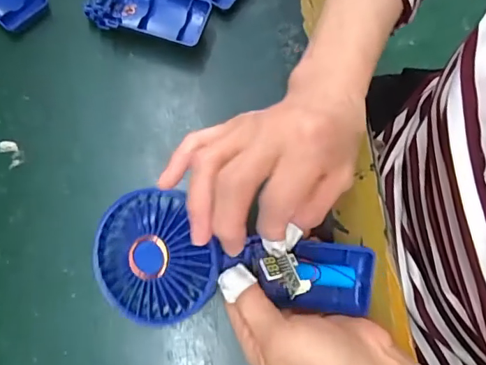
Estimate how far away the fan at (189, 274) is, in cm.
29.9
